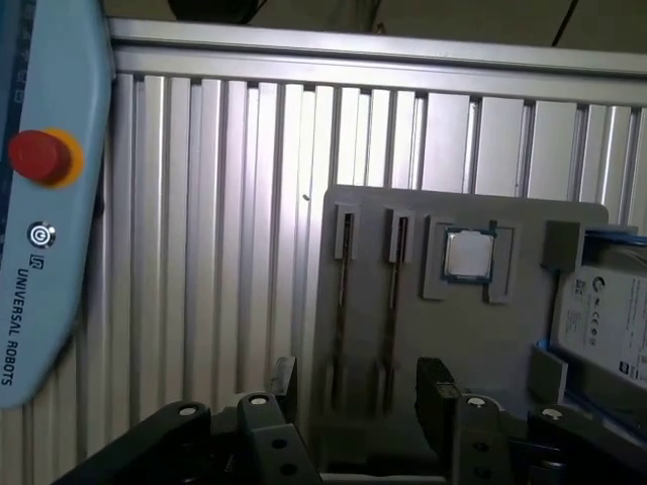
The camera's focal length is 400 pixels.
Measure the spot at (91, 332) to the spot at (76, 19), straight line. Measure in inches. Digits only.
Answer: 8.2
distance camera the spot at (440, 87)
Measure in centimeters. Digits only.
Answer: 28.1
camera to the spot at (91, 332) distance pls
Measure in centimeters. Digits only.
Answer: 29.0
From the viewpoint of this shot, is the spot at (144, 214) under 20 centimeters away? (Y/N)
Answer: N
